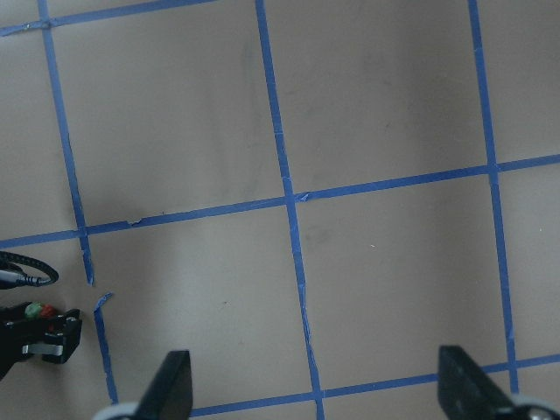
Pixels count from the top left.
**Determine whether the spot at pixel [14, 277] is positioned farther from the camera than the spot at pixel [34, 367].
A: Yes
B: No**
B

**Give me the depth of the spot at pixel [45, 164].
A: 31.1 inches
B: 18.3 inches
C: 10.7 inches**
B

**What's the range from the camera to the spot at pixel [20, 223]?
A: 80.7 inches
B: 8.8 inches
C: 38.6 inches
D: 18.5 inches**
D

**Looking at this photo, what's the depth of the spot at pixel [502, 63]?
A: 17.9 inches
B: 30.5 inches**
A

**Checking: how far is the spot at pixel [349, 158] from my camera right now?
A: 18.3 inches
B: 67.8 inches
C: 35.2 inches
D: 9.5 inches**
A

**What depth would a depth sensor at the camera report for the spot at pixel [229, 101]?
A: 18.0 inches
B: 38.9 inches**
A

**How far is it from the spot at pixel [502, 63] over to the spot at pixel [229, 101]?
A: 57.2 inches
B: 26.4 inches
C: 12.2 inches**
C

